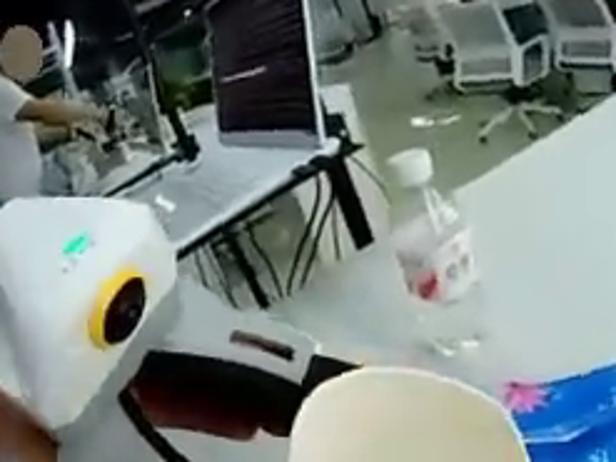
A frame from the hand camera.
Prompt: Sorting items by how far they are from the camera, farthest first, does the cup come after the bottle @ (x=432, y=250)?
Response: Yes.

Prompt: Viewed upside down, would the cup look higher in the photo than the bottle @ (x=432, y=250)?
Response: Yes.

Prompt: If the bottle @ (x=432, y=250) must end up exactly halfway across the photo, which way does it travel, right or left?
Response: Left.

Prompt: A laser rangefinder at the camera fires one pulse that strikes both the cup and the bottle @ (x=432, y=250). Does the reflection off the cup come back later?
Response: No.

